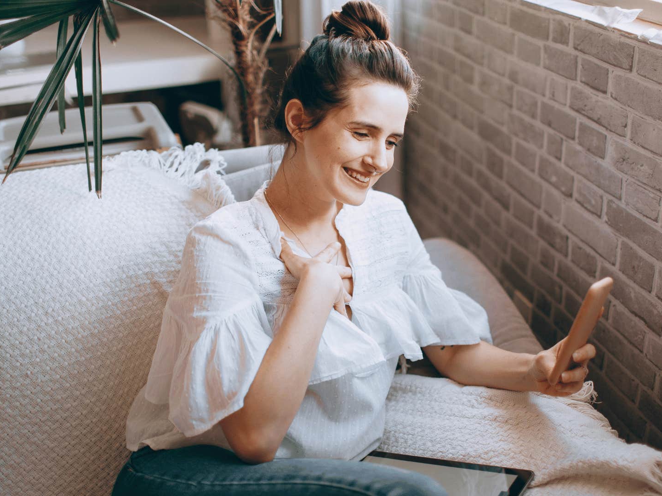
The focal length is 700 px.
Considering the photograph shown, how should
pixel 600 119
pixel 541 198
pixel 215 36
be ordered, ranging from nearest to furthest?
pixel 600 119 → pixel 541 198 → pixel 215 36

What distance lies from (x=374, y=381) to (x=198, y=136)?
1.82 metres

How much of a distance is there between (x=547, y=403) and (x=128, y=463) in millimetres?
792

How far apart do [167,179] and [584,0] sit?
107cm

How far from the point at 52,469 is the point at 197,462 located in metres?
0.32

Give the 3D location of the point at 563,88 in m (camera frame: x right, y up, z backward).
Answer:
(0.55, 0.38, -1.62)

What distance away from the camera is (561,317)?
5.79 ft

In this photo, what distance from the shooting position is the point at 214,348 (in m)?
1.13

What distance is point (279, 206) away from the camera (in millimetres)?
1335

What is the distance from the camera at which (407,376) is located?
150 centimetres

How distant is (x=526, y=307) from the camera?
195 centimetres

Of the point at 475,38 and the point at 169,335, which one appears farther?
the point at 475,38

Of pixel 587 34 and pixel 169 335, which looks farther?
pixel 587 34

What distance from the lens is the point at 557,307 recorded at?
178 cm

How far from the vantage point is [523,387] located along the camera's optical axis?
1.34 meters

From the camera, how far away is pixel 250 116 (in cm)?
221

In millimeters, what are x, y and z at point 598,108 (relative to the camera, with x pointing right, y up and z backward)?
(588, 307, -1498)

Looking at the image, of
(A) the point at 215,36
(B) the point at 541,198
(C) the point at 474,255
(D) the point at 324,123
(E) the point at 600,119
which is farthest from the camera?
(A) the point at 215,36

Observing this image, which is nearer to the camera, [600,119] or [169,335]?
[169,335]

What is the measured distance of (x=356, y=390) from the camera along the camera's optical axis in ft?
4.20

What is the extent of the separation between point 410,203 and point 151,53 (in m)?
1.26

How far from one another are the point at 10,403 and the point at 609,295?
127 cm

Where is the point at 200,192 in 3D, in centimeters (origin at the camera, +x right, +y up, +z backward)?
(-29, 13, -159)
